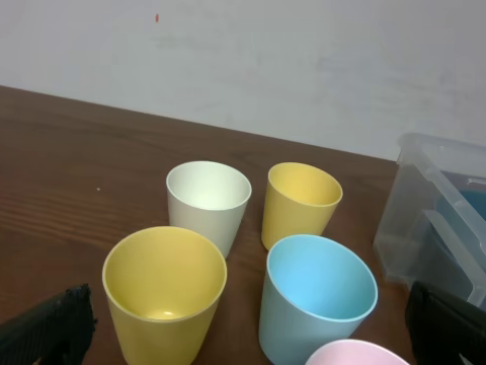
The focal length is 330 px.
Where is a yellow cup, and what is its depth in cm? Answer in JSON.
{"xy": [305, 191], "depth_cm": 35.8}
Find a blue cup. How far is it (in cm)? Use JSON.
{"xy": [320, 289], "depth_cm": 27.1}
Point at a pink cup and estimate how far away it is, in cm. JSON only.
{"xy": [343, 349], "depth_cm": 20.1}
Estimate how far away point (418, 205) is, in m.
0.29
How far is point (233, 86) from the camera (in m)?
0.56
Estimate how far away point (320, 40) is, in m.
0.50
